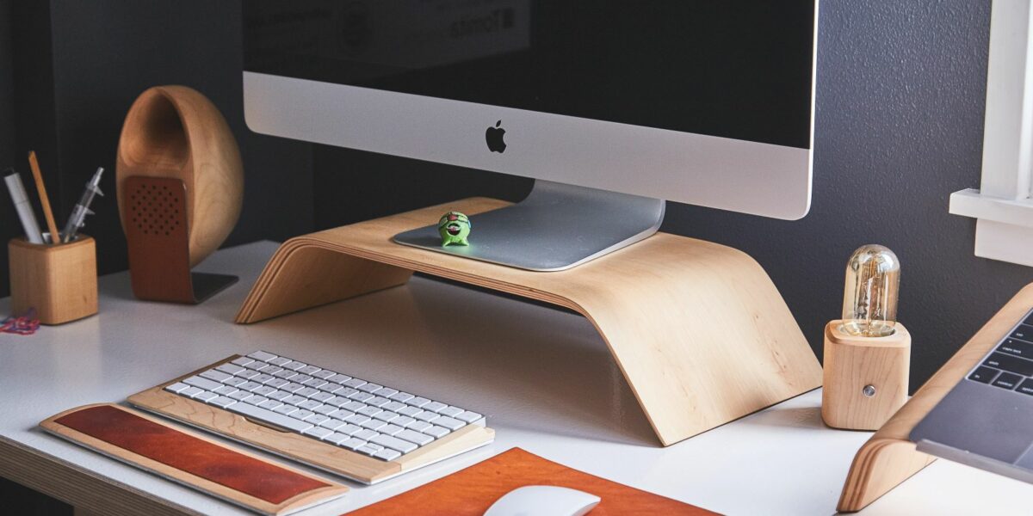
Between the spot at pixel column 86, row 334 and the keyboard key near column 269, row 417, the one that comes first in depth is the keyboard key near column 269, row 417.
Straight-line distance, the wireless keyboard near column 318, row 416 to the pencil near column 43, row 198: 1.3ft.
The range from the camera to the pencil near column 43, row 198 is 5.4ft.
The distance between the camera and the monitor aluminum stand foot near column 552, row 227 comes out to 5.1ft.
